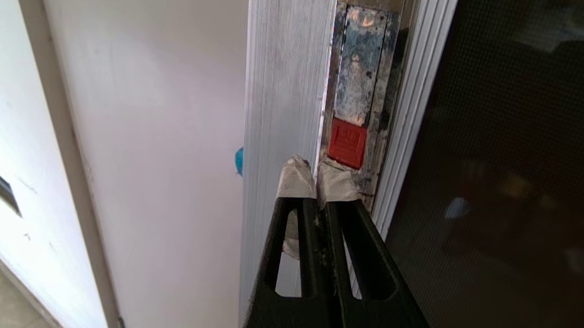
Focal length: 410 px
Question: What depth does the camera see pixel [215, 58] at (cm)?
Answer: 46 cm

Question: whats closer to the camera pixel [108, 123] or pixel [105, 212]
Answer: pixel [108, 123]

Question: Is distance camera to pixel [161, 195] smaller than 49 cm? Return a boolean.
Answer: false

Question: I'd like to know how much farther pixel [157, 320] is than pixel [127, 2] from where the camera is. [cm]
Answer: 36 cm

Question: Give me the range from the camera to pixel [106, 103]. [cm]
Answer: 64 cm

